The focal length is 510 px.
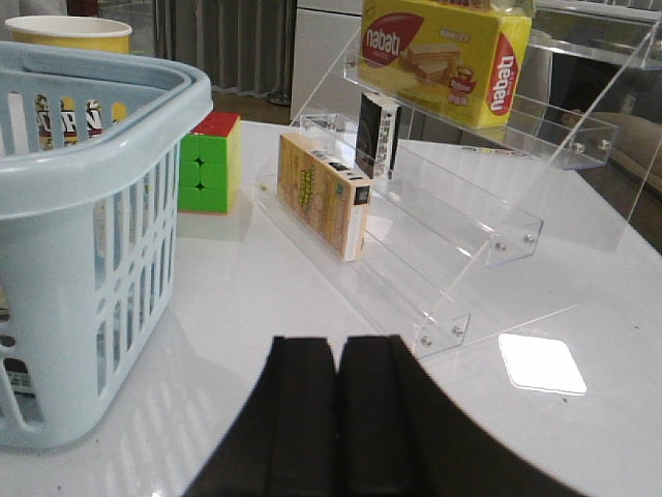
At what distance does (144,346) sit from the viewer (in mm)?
377

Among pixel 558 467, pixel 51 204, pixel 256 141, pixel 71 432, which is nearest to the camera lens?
pixel 51 204

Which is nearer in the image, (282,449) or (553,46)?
(282,449)

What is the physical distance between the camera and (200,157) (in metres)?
0.54

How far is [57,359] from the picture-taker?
25.4 cm

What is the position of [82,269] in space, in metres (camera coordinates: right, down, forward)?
(-0.114, 0.015, 0.238)

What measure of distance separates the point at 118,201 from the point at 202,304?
0.626 ft

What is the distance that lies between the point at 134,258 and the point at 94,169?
4.40 inches

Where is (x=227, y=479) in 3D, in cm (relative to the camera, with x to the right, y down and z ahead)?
(-1.4, 3.3, 7.0)

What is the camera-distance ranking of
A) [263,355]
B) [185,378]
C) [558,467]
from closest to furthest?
1. [558,467]
2. [185,378]
3. [263,355]

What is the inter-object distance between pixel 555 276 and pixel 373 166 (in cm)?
22.2

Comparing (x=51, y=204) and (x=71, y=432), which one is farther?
(x=71, y=432)

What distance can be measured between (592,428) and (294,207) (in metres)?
0.35

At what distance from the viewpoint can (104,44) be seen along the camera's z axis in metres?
0.51

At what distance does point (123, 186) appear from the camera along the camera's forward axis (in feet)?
0.71

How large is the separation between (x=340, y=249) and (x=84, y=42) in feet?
1.04

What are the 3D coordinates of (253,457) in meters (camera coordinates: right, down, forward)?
(-0.011, 0.032, 0.074)

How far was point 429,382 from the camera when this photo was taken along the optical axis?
92mm

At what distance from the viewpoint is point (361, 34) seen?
0.57 m

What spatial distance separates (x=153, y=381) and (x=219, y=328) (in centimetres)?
6.9

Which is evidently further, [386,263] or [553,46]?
[386,263]

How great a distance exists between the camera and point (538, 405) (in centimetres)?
36.4

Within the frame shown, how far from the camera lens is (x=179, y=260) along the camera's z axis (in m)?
0.49
